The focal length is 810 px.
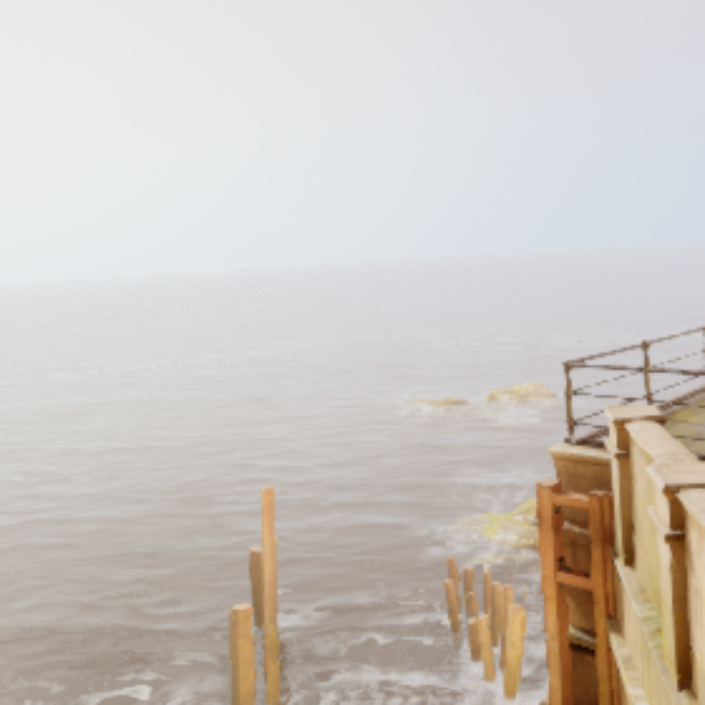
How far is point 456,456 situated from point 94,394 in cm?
4385

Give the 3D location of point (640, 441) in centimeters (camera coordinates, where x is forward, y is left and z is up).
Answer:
(745, -266, -79)

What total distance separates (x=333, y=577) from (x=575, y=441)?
21.3 meters

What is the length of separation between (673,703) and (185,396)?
68.1 metres

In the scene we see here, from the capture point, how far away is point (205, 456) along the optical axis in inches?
1934

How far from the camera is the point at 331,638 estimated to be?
25.1 meters

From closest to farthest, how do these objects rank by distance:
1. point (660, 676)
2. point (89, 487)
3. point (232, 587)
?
point (660, 676)
point (232, 587)
point (89, 487)

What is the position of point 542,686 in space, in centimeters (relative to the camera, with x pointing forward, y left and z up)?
(2159, -495, -851)

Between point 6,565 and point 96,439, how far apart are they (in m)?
23.5

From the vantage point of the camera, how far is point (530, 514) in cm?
3153

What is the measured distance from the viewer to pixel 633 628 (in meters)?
8.08

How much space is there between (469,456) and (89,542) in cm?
2016

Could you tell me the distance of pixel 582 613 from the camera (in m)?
9.83

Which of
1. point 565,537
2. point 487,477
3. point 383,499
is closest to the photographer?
point 565,537

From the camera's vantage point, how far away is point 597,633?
9.31 m

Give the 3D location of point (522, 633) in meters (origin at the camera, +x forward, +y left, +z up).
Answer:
(19.50, -4.02, -6.49)

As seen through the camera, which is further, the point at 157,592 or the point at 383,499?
the point at 383,499

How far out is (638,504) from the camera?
8037mm

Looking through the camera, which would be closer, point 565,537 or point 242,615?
point 565,537

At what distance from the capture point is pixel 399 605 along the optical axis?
88.5ft

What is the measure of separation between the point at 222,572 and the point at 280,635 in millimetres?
5974

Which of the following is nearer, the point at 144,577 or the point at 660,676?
the point at 660,676

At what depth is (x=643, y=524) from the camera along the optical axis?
7832mm
